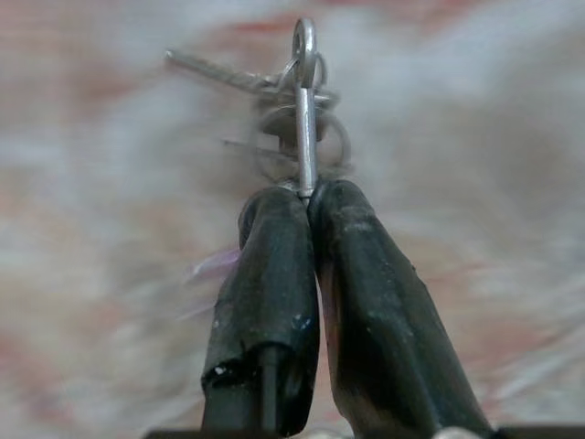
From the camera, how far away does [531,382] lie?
27.5 cm

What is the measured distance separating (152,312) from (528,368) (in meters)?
0.264

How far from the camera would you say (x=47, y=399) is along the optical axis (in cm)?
24.2

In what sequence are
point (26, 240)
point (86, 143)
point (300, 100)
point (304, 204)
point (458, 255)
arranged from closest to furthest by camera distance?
point (304, 204) < point (300, 100) < point (86, 143) < point (26, 240) < point (458, 255)

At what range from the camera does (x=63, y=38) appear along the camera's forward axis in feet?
0.404

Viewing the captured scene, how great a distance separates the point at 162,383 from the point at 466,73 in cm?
24.4

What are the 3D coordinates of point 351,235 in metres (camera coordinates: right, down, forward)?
(0.012, 0.004, 0.067)

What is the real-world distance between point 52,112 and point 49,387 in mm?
188

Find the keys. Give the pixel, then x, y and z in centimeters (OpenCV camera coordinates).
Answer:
(294,84), at (0.3, -4.2, 11.6)

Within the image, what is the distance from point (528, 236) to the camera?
0.613ft

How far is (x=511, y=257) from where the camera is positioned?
19.4cm

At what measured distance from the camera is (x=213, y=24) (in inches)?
4.82

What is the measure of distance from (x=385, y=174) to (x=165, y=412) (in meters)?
0.228

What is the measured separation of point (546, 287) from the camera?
8.31 inches

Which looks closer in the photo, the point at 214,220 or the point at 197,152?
the point at 197,152

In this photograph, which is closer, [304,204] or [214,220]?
[304,204]

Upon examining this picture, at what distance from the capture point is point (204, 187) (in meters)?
0.157

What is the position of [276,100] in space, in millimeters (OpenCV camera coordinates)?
(-3, -43, 135)
